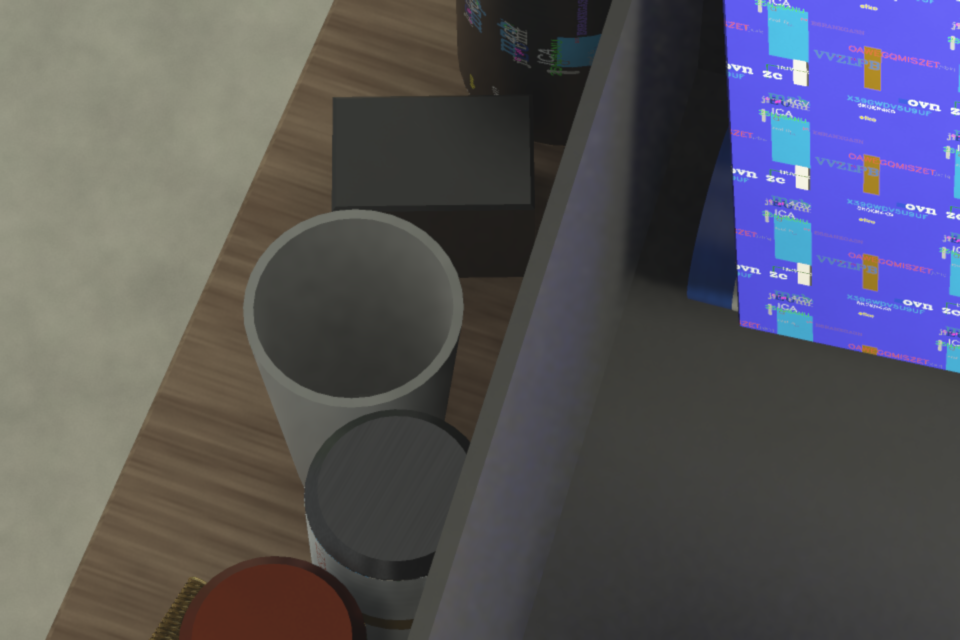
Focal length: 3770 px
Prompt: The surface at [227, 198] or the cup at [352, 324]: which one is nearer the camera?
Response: cup at [352, 324]

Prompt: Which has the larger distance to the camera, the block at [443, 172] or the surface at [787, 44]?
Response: block at [443, 172]

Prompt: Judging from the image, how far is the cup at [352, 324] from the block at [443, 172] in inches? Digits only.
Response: 2.4

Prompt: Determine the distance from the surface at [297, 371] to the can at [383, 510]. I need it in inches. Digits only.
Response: 5.2

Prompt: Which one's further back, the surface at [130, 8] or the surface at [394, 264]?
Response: surface at [130, 8]

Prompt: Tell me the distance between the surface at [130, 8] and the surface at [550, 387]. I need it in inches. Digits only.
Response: 46.2

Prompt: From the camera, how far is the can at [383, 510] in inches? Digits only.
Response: 42.2

